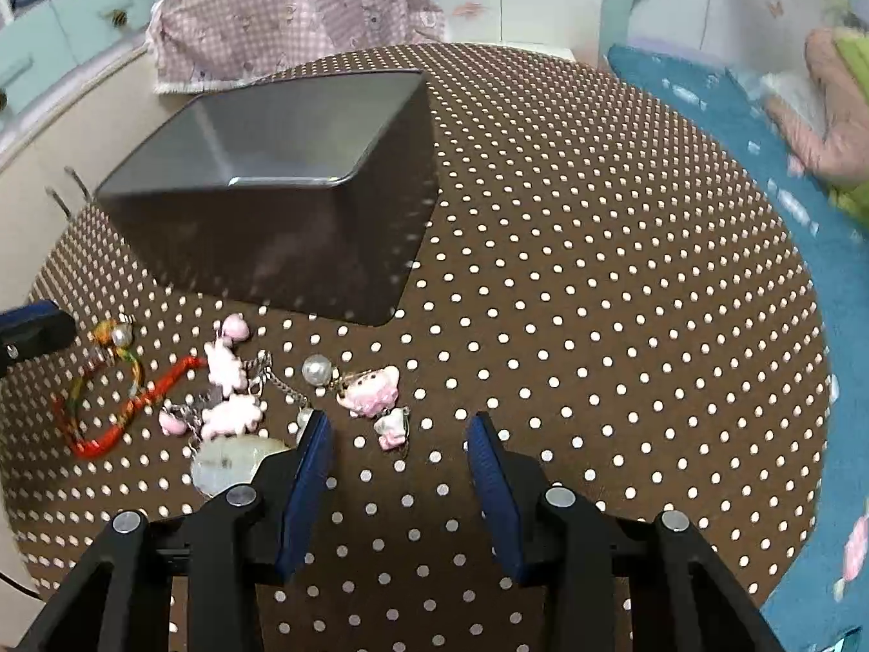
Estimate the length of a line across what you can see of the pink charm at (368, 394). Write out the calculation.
True size: about 2.2 cm
Edges: (338, 403), (398, 386)
Size in pixels = sqrt((398 - 338)^2 + (403 - 386)^2) = 62 px
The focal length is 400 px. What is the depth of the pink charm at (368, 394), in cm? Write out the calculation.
Depth = focal length * true size / size in pixels = 400 * 2.2 / 62 = 14.2 cm
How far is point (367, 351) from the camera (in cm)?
15.3
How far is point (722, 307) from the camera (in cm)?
13.9
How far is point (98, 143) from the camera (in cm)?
69.1
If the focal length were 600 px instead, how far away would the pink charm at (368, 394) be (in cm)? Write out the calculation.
Depth = focal length * true size / size in pixels = 600 * 2.2 / 62 = 21.3 cm
